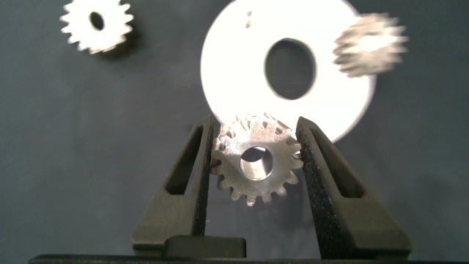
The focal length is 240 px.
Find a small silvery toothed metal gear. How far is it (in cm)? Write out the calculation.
Pixel: (256, 177)
Endpoints: (252, 116), (259, 196)
Apparent size = √((259 − 252)² + (196 − 116)²) = 80 px
Physical size ≈ 3.8 cm
Distance from the camera = focal length × physical size ÷ apparent size = 240 × 3.8 ÷ 80 = 11.4 cm
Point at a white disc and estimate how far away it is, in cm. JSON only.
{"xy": [310, 21], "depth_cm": 19.2}
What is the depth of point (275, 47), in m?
0.20
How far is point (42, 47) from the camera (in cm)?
18.3
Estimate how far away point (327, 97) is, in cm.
19.7
